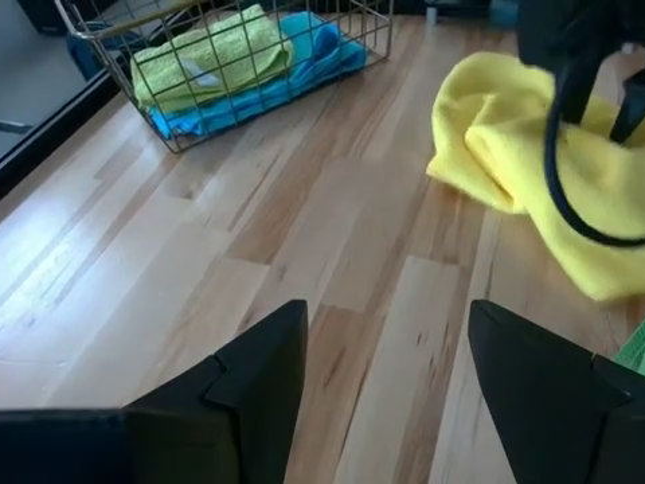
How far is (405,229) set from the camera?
304 mm

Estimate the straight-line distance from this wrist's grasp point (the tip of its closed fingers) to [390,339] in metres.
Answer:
0.150

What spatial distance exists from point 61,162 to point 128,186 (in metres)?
0.093

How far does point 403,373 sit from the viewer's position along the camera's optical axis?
0.238 meters

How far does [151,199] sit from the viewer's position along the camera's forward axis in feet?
1.216

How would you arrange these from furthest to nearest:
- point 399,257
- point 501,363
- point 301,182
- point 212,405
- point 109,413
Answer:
point 301,182 > point 399,257 > point 501,363 > point 212,405 > point 109,413

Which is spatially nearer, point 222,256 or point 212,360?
point 212,360

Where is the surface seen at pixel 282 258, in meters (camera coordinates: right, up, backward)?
(-0.027, -0.012, -0.306)

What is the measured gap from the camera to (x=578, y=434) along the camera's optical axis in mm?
61

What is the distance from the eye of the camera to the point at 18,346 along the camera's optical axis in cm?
29.7

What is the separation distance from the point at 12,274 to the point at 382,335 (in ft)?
0.924

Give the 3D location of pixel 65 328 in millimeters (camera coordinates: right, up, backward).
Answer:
(-171, -58, -300)

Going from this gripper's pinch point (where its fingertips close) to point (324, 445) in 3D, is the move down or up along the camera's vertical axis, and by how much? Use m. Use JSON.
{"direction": "down", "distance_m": 0.084}

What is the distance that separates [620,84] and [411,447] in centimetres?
35.8

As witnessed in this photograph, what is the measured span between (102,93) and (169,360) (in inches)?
13.38

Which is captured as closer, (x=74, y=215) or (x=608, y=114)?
(x=608, y=114)

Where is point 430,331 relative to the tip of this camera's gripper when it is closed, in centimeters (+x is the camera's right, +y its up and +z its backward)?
(4.5, -3.3, -14.3)

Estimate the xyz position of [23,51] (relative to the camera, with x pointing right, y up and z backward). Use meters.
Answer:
(-1.838, 1.172, -2.813)

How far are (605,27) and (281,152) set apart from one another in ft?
0.820

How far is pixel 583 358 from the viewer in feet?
0.231

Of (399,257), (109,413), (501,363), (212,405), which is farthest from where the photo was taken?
(399,257)

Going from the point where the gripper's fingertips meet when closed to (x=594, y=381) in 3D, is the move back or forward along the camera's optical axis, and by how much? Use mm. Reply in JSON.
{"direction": "back", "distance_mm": 46}

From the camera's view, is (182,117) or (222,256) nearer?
(222,256)

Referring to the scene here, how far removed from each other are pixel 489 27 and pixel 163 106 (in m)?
0.351

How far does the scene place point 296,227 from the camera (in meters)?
0.323

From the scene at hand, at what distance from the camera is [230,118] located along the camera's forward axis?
1.328ft

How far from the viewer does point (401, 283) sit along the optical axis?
276mm
